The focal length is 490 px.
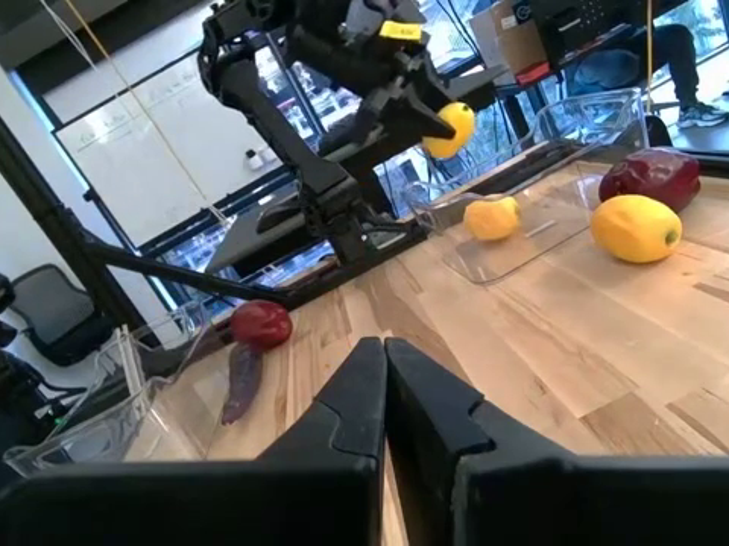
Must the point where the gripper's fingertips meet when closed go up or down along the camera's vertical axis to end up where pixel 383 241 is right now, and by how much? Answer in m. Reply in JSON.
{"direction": "up", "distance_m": 0.068}

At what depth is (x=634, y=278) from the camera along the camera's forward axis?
426mm

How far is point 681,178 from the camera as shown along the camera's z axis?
46.1 cm

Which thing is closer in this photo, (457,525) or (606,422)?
(457,525)

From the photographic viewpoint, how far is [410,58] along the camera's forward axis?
1.807 ft

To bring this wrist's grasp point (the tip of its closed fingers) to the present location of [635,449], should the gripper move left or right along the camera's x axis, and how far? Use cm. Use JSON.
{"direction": "right", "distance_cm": 14.7}

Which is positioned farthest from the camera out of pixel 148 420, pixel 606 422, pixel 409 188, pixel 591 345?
pixel 409 188

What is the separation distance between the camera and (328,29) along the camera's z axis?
1.654 ft

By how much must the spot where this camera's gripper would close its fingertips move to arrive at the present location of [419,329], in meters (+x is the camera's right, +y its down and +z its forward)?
(0.052, 0.041, 0.413)

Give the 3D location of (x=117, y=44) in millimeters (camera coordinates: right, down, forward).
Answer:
(-1597, -1477, 3094)

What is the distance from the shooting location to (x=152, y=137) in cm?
307.2

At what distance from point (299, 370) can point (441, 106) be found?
13.56 inches

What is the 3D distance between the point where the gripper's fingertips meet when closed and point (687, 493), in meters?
0.075

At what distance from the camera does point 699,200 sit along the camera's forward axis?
1.588ft

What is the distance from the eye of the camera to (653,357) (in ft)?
1.104

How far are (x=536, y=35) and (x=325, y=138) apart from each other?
1.503 m

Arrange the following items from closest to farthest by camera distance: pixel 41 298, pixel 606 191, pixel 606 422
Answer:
pixel 606 422 → pixel 606 191 → pixel 41 298

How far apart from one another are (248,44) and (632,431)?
0.691m

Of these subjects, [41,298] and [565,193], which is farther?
[41,298]

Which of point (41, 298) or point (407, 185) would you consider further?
point (41, 298)

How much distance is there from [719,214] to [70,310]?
356.1 cm

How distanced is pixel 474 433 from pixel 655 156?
0.505 meters

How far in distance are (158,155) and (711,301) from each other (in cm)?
325.1

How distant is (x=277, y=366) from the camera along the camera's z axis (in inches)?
24.19

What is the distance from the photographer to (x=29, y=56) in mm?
3082

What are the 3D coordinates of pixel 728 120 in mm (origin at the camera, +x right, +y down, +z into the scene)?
(1892, -796, 2630)

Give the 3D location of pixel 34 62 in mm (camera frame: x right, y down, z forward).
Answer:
(-2151, -1369, 3085)
